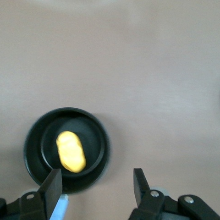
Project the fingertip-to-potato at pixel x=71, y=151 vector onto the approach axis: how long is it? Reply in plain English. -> Roughly 20.4 cm ahead of the tips.
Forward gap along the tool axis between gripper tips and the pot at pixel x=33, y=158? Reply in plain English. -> Approximately 20.6 cm.
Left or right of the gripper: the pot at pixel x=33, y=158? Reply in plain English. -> Going by the photo, left.
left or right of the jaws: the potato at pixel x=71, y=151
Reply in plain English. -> left
